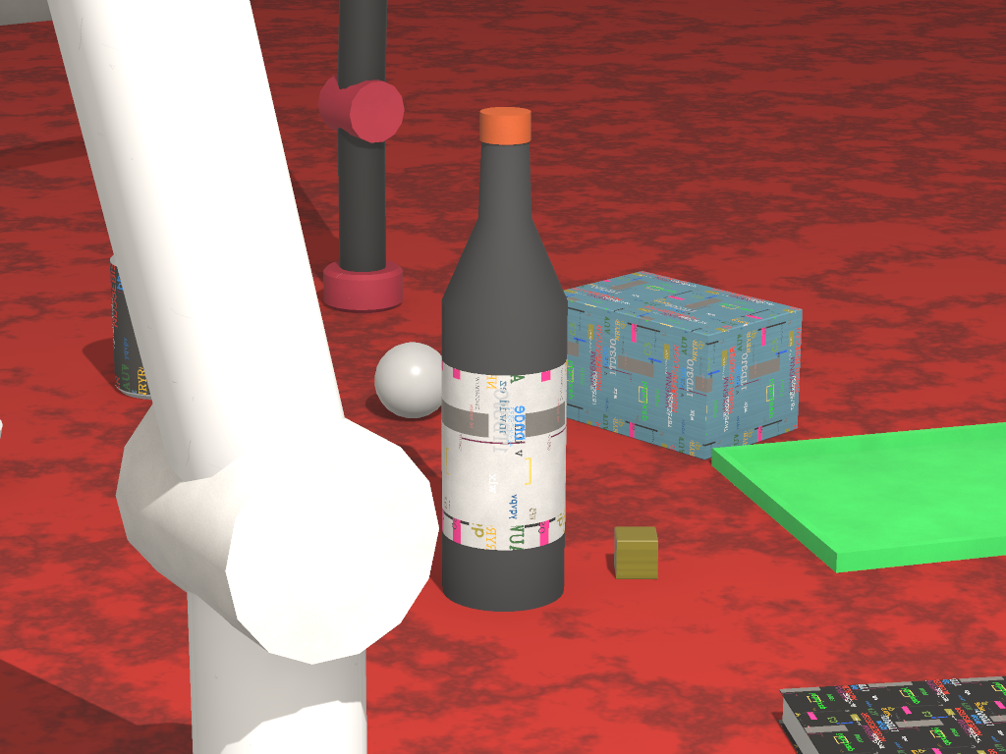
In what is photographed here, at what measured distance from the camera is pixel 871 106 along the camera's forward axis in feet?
10.306

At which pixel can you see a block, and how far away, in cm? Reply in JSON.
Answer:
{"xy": [636, 553], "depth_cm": 150.4}

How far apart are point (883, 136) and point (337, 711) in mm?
2023

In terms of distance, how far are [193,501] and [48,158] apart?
1.857 metres

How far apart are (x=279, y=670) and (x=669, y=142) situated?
76.40 inches

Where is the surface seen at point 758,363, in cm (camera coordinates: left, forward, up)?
(-18.8, 175.8, 1.0)

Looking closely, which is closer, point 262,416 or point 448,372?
point 262,416

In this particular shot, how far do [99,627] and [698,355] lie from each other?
19.97 inches

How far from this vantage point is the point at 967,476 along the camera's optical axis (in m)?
1.695

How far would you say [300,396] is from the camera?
99.0 cm

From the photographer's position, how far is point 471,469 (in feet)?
4.713

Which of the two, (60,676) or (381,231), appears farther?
(381,231)

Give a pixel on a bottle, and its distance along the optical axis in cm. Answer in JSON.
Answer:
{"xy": [504, 393], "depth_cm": 141.7}

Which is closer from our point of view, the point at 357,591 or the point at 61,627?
the point at 357,591

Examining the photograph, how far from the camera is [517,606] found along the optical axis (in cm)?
145.7

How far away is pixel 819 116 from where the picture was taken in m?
3.071

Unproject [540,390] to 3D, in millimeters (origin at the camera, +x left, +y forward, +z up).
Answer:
(-23, 1424, -8)

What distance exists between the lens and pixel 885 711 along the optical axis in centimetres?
127.4

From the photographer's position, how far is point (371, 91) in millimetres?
2074
